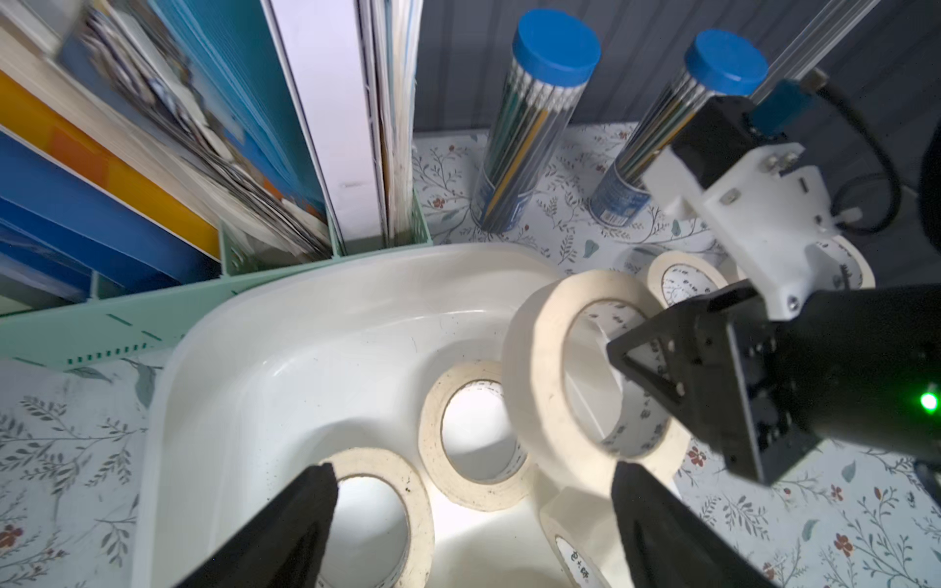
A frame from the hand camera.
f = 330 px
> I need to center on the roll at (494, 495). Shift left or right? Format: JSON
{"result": "right"}
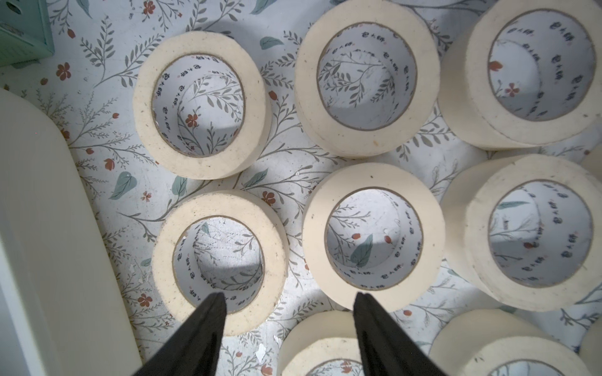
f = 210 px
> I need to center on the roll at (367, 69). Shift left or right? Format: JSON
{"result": "right"}
